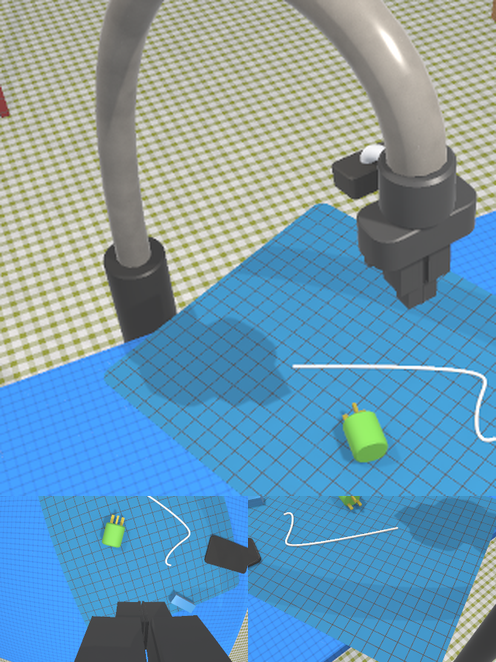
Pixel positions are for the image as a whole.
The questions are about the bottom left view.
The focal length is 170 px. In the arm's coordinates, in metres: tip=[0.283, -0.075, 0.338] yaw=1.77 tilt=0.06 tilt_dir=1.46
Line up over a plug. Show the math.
Plug: at (114, 532)
Spot straight below the gripper: (124, 553)
Error right in the picture ~ -0.022 m
Error up in the picture ~ 0.047 m
Picture right, in the arm's axes = (cos(yaw), sin(yaw)) = (cos(1.77), sin(1.77)) = (-0.198, 0.980)
Picture up, in the arm's axes = (-sin(yaw), cos(yaw)) = (-0.980, -0.198)
Move = error right * picture right + error up * picture up = -0.022 * (-0.198, 0.980) + 0.047 * (-0.980, -0.198) = (-0.042, -0.031) m
Goal = tip + move = (0.283, -0.075) + (-0.042, -0.031) = (0.241, -0.106) m
Distance to move = sqrt((-0.042)**2 + (-0.031)**2) = 0.052 m
Lined up to begin with (within 0.02 m)? 0.052 >= 0.02, so no
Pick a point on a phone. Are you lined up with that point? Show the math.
Phone: at (227, 554)
Spot straight below the gripper: (124, 553)
Error right in the picture ~ 0.268 m
Error up in the picture ~ 0.000 m
Picture right, in the arm's axes = (cos(yaw), sin(yaw)) = (cos(1.77), sin(1.77)) = (-0.198, 0.980)
Picture up, in the arm's axes = (-sin(yaw), cos(yaw)) = (-0.980, -0.198)
Move = error right * picture right + error up * picture up = 0.268 * (-0.198, 0.980) + 0.000 * (-0.980, -0.198) = (-0.053, 0.263) m
Goal = tip + move = (0.283, -0.075) + (-0.053, 0.263) = (0.230, 0.188) m
Distance to move = sqrt((-0.053)**2 + 0.263**2) = 0.268 m
Lined up (within 0.02 m)? 0.268 >= 0.02, so no
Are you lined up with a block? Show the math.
Block: at (181, 602)
Spot straight below the gripper: (124, 553)
Error right in the picture ~ 0.141 m
Error up in the picture ~ -0.117 m
Picture right, in the arm's axes = (cos(yaw), sin(yaw)) = (cos(1.77), sin(1.77)) = (-0.198, 0.980)
Picture up, in the arm's axes = (-sin(yaw), cos(yaw)) = (-0.980, -0.198)
Move = error right * picture right + error up * picture up = 0.141 * (-0.198, 0.980) + (-0.117) * (-0.980, -0.198) = (0.087, 0.161) m
Goal = tip + move = (0.283, -0.075) + (0.087, 0.161) = (0.370, 0.086) m
Distance to move = sqrt(0.087**2 + 0.161**2) = 0.183 m
Lined up (within 0.02 m)? 0.183 >= 0.02, so no
